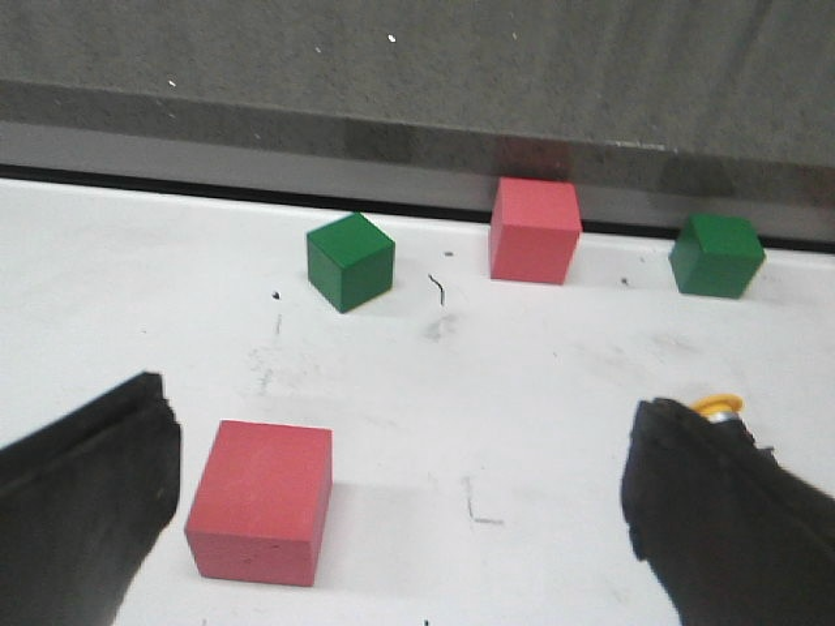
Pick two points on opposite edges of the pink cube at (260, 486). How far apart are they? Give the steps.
True span ≈ 8.1 cm
Edges: (252, 582), (266, 424)
Span in pixels = √((266 - 252)² + (582 - 424)²) = 159 px
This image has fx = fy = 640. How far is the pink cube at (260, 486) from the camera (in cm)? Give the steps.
Depth = focal length × true span / span in pixels = 640 × 8.1 / 159 = 32.6 cm
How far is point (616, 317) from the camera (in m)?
0.498
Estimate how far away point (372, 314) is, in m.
0.481
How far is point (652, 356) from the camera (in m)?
0.473
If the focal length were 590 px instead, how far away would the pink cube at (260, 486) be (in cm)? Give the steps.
Depth = focal length × true span / span in pixels = 590 × 8.1 / 159 = 30.1 cm
